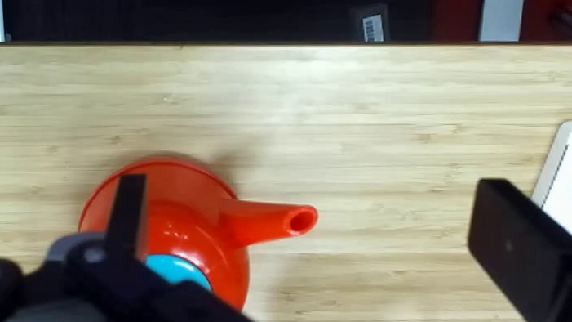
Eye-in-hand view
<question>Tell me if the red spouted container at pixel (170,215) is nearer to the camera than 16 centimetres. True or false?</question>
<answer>False.</answer>
